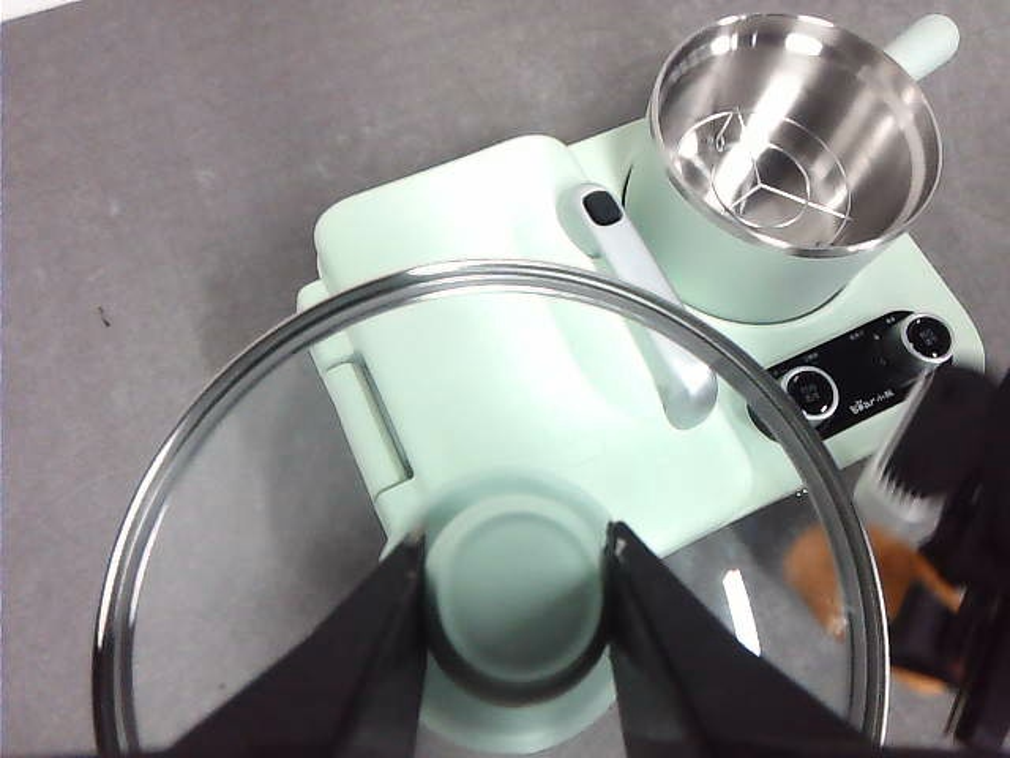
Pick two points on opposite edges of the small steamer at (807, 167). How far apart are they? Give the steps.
Actual size ~ 15.8 cm
Opposite edges: (635, 166), (938, 169)
Size in the image = sqrt((938 - 635)**2 + (169 - 166)**2) = 303 px
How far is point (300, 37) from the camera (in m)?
0.567
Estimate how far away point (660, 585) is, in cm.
9.8
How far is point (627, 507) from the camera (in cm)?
35.9
